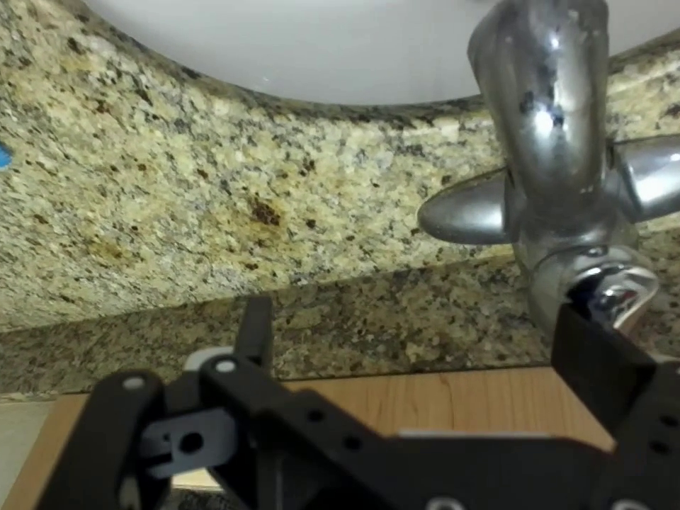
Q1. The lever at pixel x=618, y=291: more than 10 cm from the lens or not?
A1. Yes

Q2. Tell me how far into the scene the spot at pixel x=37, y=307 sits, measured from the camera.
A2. Roughly 48.1 cm

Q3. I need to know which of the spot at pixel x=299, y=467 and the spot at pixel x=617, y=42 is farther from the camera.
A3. The spot at pixel x=617, y=42

